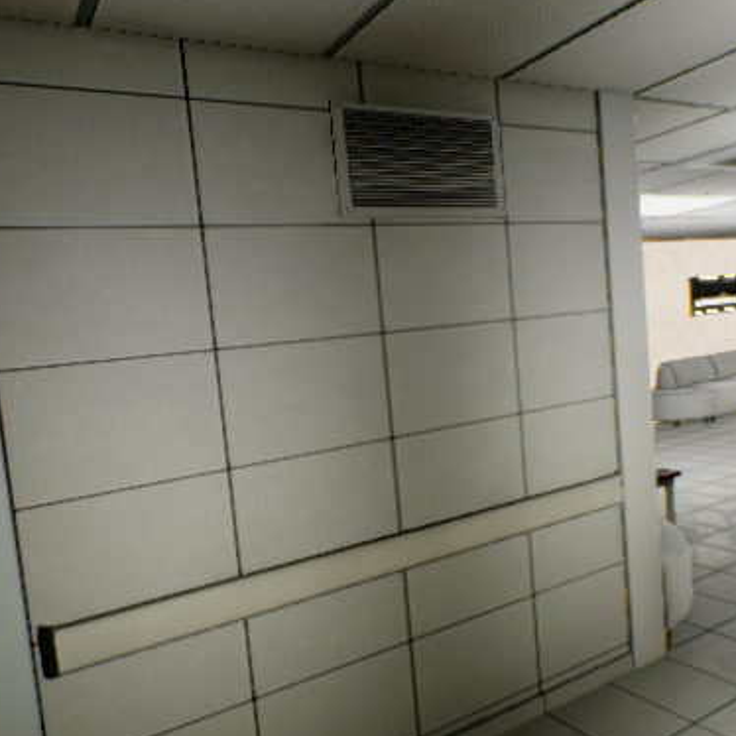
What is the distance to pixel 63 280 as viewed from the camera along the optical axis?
2.15 m

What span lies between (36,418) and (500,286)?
2289 mm

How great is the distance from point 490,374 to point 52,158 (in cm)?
222

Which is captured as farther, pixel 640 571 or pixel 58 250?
pixel 640 571

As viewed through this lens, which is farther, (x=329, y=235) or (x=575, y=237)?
(x=575, y=237)

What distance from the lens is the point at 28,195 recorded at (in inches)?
82.3

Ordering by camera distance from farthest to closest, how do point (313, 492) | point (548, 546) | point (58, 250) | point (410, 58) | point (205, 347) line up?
point (548, 546) > point (410, 58) > point (313, 492) > point (205, 347) > point (58, 250)

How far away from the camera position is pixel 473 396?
3.23 meters

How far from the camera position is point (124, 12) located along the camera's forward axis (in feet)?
7.03

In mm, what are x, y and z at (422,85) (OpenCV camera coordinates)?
(227, -1310, 3075)

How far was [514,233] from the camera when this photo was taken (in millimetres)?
3396

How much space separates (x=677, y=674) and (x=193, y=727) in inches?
112

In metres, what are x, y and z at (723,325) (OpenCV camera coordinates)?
(6.91, -0.79, 13.66)

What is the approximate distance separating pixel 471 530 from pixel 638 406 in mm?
1408

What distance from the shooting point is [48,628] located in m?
2.04

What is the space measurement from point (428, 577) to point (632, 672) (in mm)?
1657

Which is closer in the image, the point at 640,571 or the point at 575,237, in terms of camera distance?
the point at 575,237

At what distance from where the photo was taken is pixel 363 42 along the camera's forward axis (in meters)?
2.67

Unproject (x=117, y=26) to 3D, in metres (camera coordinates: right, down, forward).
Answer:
(-0.91, -1.22, 2.22)

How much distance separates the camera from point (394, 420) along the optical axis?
2.96 meters

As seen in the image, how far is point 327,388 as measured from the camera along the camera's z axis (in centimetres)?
276

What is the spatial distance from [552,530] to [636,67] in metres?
2.40

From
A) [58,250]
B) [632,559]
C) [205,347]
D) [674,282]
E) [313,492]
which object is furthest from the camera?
[674,282]
